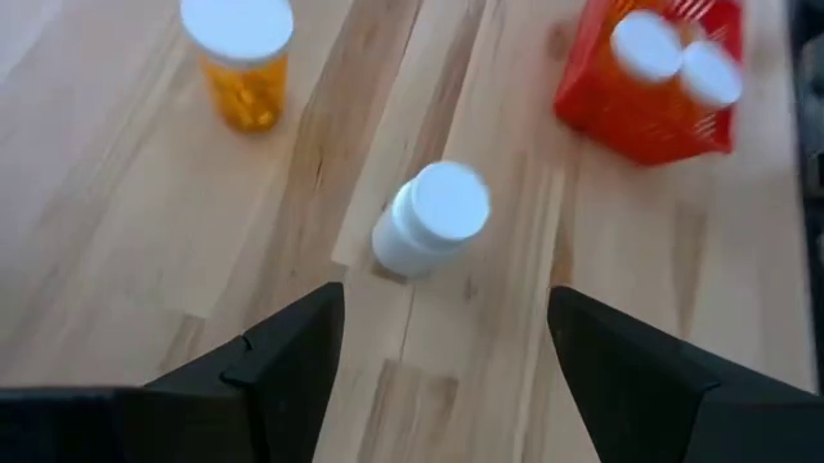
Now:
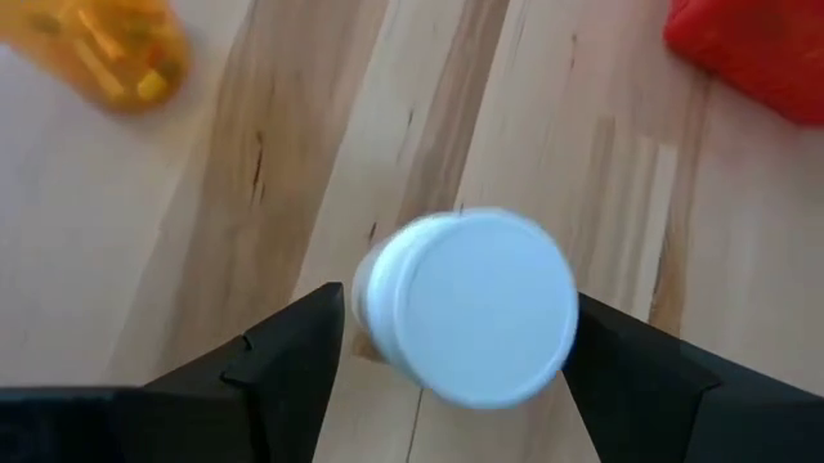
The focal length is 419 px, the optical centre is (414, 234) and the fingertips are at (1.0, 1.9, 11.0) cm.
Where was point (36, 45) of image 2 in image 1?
[214, 95]
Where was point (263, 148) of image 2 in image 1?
[322, 157]
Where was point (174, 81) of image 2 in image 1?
[276, 117]
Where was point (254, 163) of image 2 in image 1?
[317, 164]
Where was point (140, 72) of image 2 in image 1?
[261, 111]
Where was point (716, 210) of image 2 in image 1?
[590, 211]
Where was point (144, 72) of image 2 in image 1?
[263, 111]
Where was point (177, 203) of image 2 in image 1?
[273, 184]
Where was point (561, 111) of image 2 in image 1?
[494, 147]
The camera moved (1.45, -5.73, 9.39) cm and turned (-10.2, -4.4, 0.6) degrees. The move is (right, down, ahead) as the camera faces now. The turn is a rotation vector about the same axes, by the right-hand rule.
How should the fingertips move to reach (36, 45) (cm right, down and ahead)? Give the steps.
Same point in image 1: (214, 95)
Lens distortion: small
With the camera's turn undone = (214, 95) rotated by (10.2, 4.4, -0.6) degrees = (237, 15)
Shift in x = 237 - 36 = 201 px
Pixels from centre = 237 - 414 = -177 px
Depth = (focal length × move right - pixels from centre × move ahead) / shift = (419 × 1.45 - (-177) × 9.39) / 201 = (607.55 - (-1662.03)) / 201 = 2269.58 / 201 = 11.3 cm
Right of the camera = (x - centre x) × depth / focal length = (36 - 414) × 11.3 / 419 = -10.2 cm
Down from the camera = (y - centre y) × depth / focal length = (45 - 234) × 11.3 / 419 = -5.1 cm
Offset = (right, down, depth) - fingertips = (-10.2, -5.1, 11.3) - (1.0, 1.9, 11.0) = (-11.2, -7.0, 0.3) cm
Would the fingertips close on that exact spot? no
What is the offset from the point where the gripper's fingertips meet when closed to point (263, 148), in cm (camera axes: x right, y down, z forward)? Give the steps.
Same point in image 1: (322, 157)
Lens distortion: small
With the camera's turn undone = (322, 157) rotated by (10.2, 4.4, -0.6) degrees = (350, 79)
Shift in x = 350 - 263 = 87 px
Pixels from centre = 350 - 414 = -64 px
Depth = (focal length × move right - pixels from centre × move ahead) / shift = (419 × 1.45 - (-64) × 9.39) / 87 = (607.55 - (-600.96)) / 87 = 1208.51 / 87 = 13.9 cm
Right of the camera = (x - centre x) × depth / focal length = (263 - 414) × 13.9 / 419 = -5.0 cm
Down from the camera = (y - centre y) × depth / focal length = (148 - 234) × 13.9 / 419 = -2.9 cm
Offset = (right, down, depth) - fingertips = (-5.0, -2.9, 13.9) - (1.0, 1.9, 11.0) = (-6.0, -4.8, 2.9) cm
Would the fingertips close on that exact spot? no
